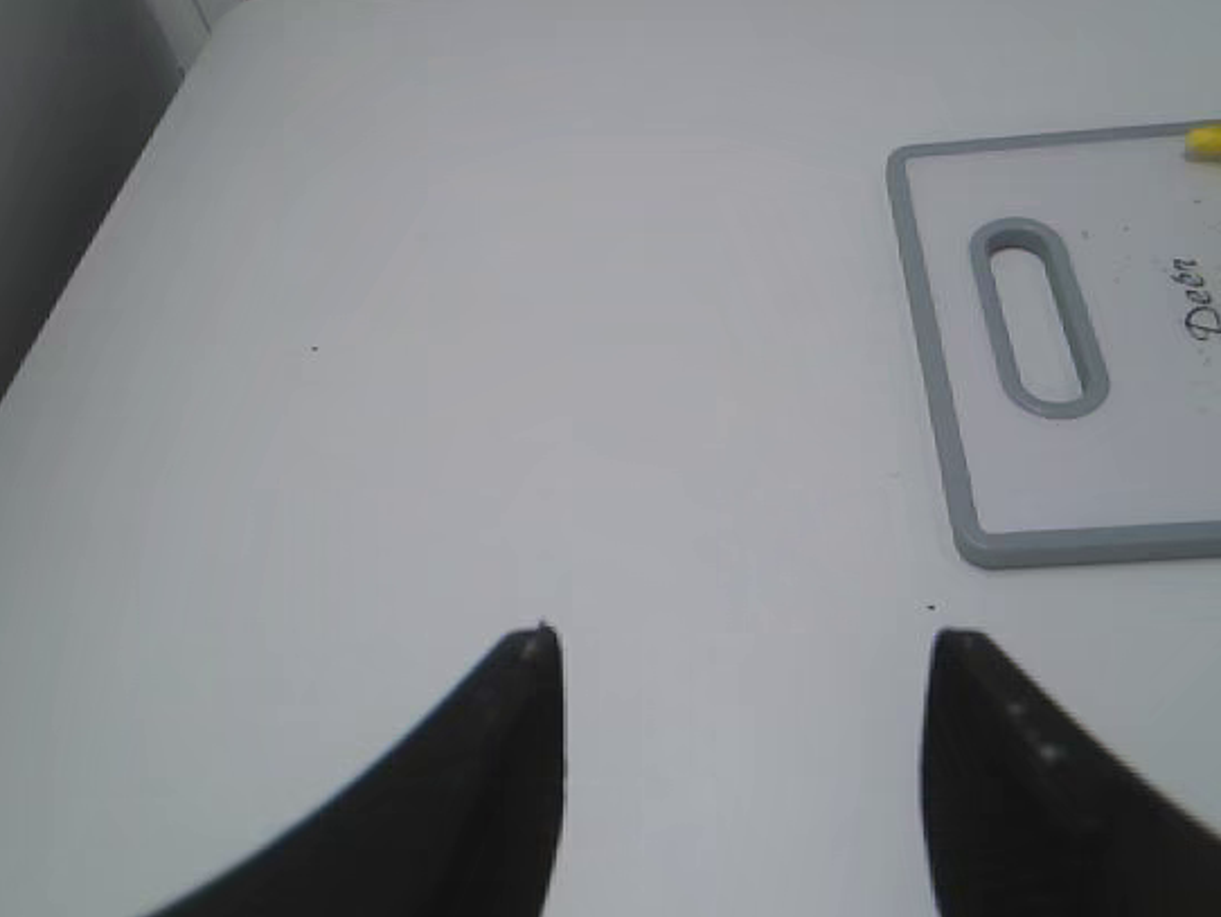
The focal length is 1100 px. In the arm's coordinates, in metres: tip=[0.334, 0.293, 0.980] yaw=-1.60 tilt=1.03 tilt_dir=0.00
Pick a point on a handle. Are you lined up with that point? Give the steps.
Handle: pixel (1010, 233)
Spot straight below the gripper: below the picture
Gap right in the picture ≈ 0.109 m
Gap up in the picture ≈ 0.314 m
Picture right, in the arm's axes = (cos(yaw), sin(yaw)) = (cos(-1.60), sin(-1.60)) = (-0.029, -1.000)
Picture up, in the arm's axes = (-sin(yaw), cos(yaw)) = (1.000, -0.029)
Move = gap right × picture right + gap up × picture up = 0.109 × (-0.029, -1.000) + 0.314 × (1.000, -0.029) = (0.311, -0.118) m
Goal = tip + move = (0.334, 0.293) + (0.311, -0.118) = (0.645, 0.175) m
Length of the move = √(0.311² + (-0.118)²) = 0.333 m
Lined up (within 0.02 m)? 0.333 ≥ 0.02, so no
